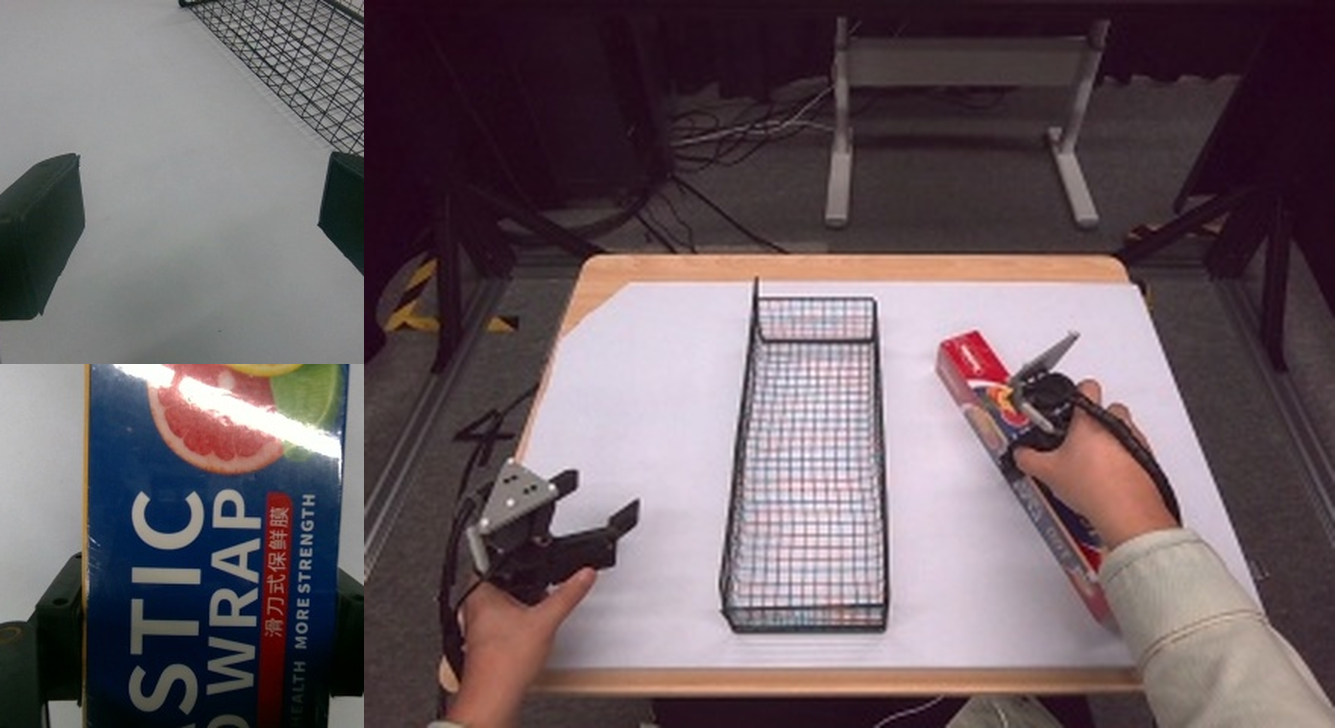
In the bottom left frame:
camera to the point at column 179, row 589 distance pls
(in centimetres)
about 6.1 centimetres
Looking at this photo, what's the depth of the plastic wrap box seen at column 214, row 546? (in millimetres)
about 61 millimetres
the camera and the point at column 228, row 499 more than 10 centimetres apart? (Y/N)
N
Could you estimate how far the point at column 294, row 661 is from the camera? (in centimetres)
about 6.3 centimetres
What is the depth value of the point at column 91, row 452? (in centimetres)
about 5.9 centimetres
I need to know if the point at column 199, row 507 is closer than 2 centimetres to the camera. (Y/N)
N
